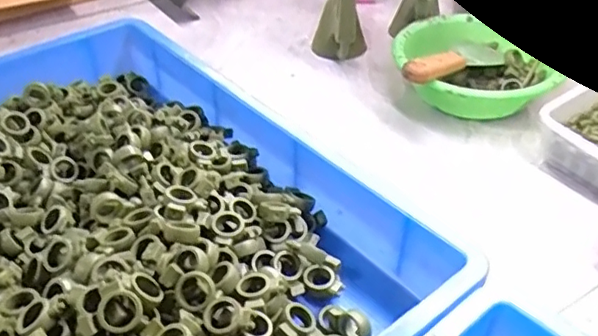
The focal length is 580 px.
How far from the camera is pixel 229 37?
87.4cm

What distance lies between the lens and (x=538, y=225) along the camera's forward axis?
1.996 ft

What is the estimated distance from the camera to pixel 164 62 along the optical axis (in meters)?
0.693

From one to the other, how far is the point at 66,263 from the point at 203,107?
0.274 metres

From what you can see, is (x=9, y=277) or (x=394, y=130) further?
(x=394, y=130)

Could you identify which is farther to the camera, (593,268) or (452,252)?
(593,268)

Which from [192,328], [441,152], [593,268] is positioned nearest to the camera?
[192,328]

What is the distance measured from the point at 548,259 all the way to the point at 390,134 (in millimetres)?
213

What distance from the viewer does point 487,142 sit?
2.160 feet

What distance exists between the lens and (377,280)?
0.503m

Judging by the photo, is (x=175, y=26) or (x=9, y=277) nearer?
(x=9, y=277)

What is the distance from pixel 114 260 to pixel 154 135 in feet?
0.599

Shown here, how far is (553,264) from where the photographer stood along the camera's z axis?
1.962 feet

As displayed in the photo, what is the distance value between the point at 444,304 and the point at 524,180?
28.6 centimetres

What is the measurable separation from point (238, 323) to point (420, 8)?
20.85 inches

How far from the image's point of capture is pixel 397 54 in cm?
70.4

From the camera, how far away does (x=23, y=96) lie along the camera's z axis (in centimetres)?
62.0

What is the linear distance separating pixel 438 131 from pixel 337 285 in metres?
0.283

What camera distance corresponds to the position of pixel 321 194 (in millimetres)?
539

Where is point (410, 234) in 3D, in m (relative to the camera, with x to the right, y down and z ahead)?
(0.088, 0.052, 0.457)

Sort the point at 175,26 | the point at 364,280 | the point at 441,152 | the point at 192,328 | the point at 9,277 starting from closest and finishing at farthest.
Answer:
the point at 192,328
the point at 9,277
the point at 364,280
the point at 441,152
the point at 175,26

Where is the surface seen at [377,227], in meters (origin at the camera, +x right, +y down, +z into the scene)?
(0.066, 0.050, 0.488)

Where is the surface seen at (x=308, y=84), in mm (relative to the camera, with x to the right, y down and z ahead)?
(13, -109, 755)
